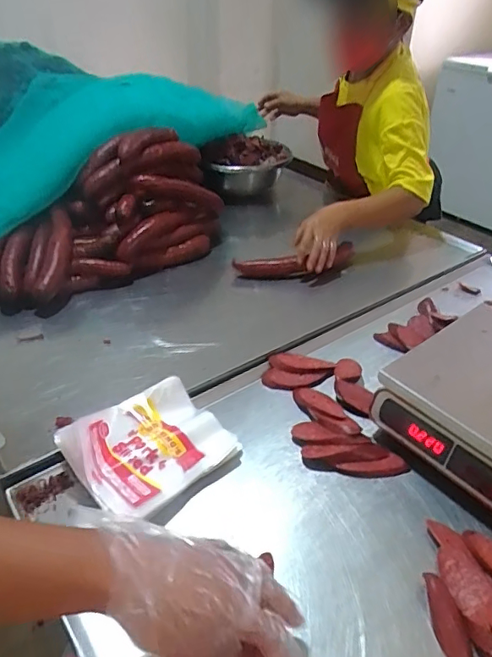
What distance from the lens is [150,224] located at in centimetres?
106.8

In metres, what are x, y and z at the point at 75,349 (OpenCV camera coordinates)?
(-0.287, 0.035, 0.865)

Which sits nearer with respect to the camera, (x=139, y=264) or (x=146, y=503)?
(x=146, y=503)

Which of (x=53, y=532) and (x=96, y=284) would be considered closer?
(x=53, y=532)

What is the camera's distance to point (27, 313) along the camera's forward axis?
941mm

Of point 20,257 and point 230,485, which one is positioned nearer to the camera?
point 230,485

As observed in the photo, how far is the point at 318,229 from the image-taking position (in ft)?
3.514

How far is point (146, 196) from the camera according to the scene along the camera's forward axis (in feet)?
3.525

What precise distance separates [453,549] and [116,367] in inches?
21.04

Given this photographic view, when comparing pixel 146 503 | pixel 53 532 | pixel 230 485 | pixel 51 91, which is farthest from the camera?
pixel 51 91

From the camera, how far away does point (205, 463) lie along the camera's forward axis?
2.162 ft

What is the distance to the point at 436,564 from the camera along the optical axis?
0.575 metres

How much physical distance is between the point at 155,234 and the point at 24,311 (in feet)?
0.996

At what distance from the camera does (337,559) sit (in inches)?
22.97

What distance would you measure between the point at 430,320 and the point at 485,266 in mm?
273

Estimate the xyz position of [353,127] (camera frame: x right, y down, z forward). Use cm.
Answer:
(27.2, -50.7, 129.8)

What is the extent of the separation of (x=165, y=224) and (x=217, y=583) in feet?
2.616

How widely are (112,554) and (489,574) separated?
0.405 m

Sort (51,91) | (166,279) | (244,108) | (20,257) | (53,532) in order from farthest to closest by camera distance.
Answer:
1. (244,108)
2. (51,91)
3. (166,279)
4. (20,257)
5. (53,532)

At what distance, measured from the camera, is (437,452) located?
653 mm

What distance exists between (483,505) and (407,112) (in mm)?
846

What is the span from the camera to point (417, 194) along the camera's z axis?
45.40 inches

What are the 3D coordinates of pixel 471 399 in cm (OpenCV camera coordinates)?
(28.2, 8.8, 64.3)
